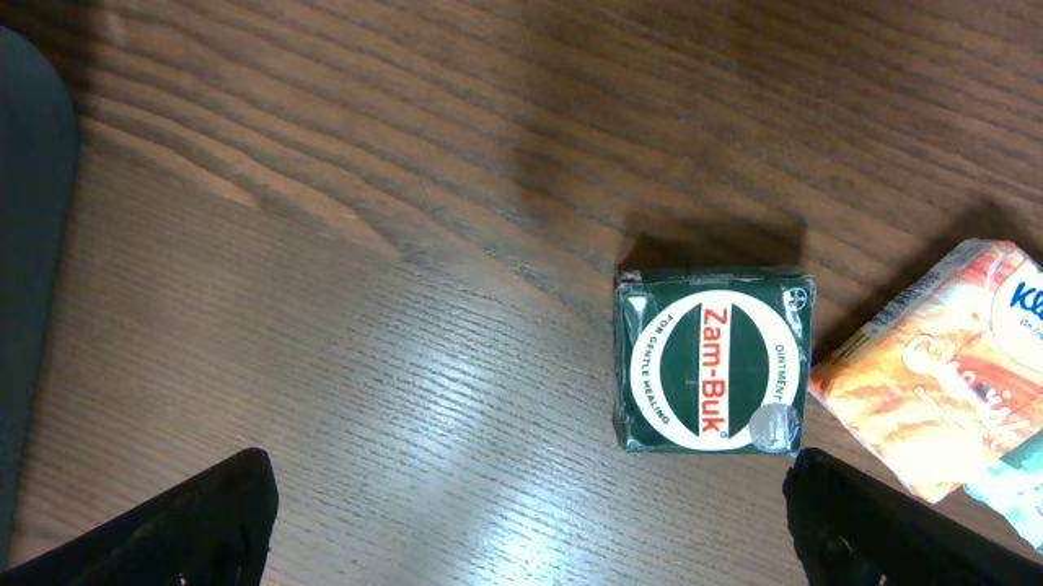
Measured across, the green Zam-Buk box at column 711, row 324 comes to 6.2 centimeters.
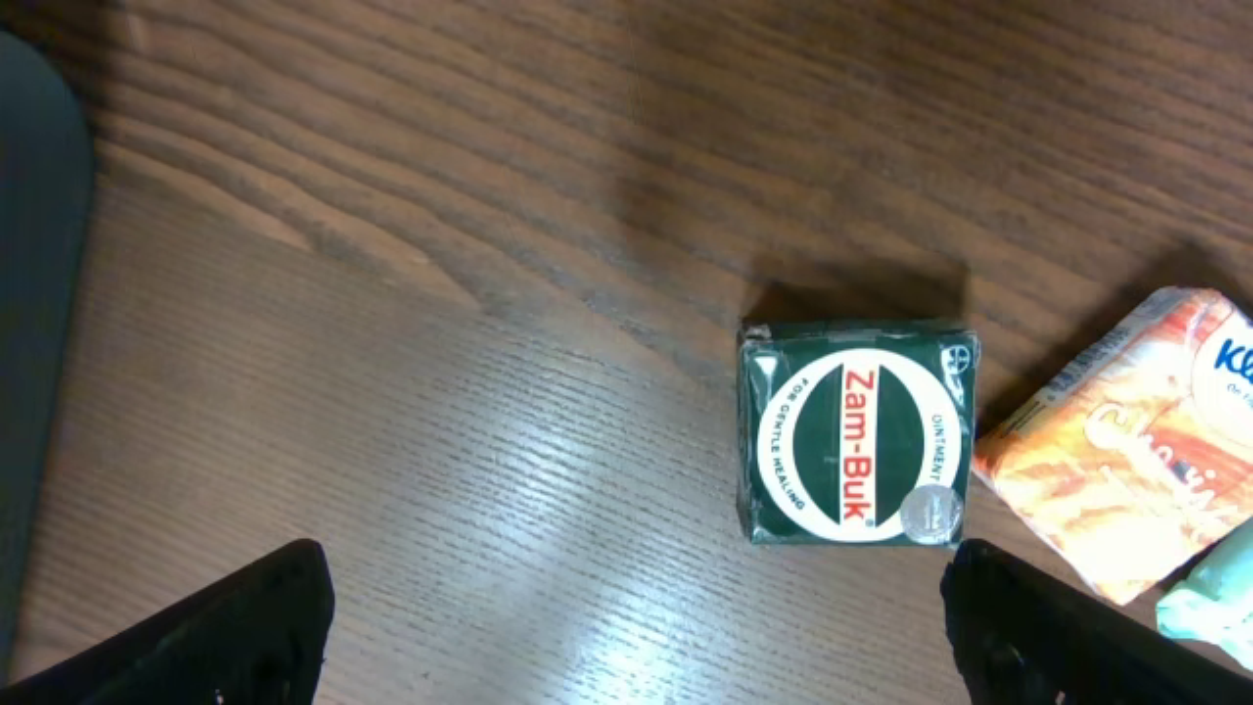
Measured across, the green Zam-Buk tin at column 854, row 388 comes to 6.2 centimeters.
